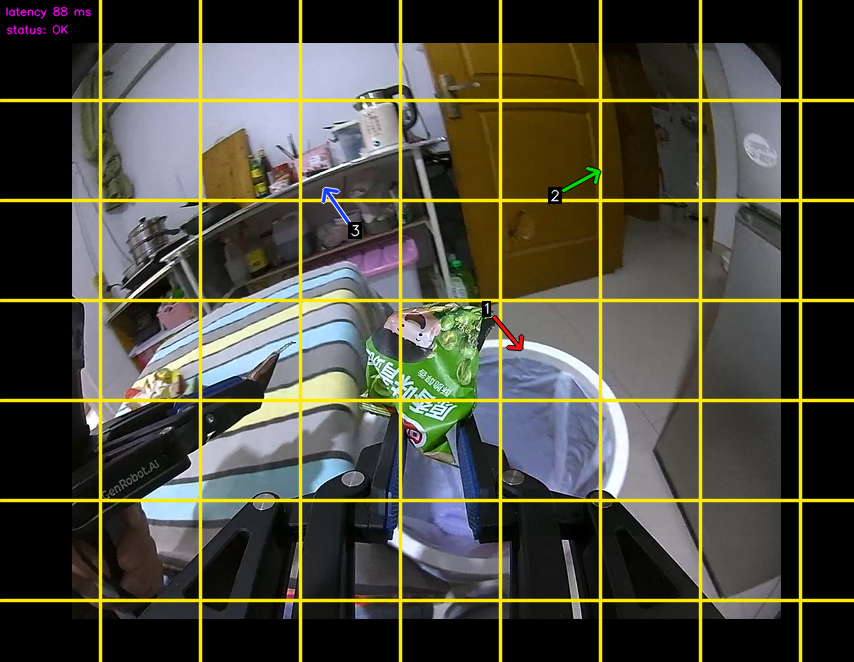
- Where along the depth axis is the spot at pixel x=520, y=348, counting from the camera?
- Approximately 31.5 cm.
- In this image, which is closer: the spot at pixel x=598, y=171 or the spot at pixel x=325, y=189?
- The spot at pixel x=598, y=171.
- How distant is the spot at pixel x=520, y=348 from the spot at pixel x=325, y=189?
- Approximately 132.8 cm.
